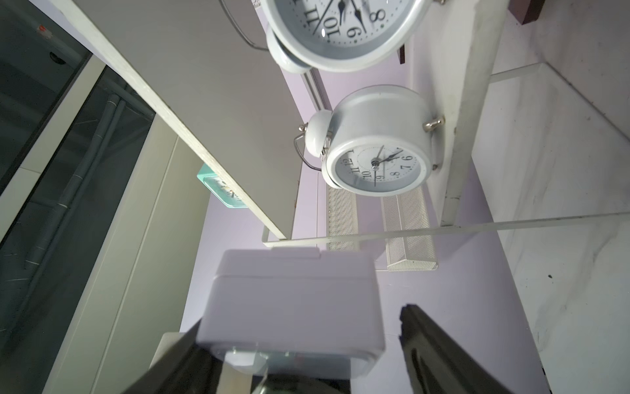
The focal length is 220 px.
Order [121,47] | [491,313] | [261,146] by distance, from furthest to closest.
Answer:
[491,313]
[261,146]
[121,47]

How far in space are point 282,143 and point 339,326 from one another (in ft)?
0.764

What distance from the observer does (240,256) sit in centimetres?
8.5

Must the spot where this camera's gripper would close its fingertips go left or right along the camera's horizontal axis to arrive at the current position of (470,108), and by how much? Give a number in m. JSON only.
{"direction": "right", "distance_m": 0.083}

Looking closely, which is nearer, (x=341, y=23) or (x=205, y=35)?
(x=341, y=23)

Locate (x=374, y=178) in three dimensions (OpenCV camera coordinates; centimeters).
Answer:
(5.5, -1.1, 19.1)

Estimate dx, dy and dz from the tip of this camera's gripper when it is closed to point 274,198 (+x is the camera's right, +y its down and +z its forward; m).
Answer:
(-0.041, -0.045, 0.145)

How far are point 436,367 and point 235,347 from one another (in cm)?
6.4

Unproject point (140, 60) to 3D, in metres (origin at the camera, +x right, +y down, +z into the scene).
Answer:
(-0.093, -0.067, 0.120)

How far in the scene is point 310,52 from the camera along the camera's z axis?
12.5 cm

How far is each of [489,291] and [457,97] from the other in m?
0.564

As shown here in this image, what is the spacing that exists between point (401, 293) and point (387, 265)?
2.71 inches

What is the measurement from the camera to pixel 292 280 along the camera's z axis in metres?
0.076

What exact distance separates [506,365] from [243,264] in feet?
2.088

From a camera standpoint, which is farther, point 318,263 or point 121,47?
point 121,47

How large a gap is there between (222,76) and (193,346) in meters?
0.180

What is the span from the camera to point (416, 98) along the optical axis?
0.156 meters

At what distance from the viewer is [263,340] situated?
0.221 feet

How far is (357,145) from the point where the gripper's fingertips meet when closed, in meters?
0.104

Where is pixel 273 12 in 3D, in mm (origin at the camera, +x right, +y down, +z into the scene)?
(-19, -84, 110)

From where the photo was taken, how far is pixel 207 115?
0.161 m

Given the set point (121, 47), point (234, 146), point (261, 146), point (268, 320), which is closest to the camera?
point (268, 320)

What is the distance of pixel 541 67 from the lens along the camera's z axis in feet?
0.920

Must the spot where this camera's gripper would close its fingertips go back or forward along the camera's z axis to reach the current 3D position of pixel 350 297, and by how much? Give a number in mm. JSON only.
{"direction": "back", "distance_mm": 23}

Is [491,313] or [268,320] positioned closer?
[268,320]

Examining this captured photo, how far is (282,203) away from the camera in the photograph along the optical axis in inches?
10.10

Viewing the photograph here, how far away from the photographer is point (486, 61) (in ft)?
0.320
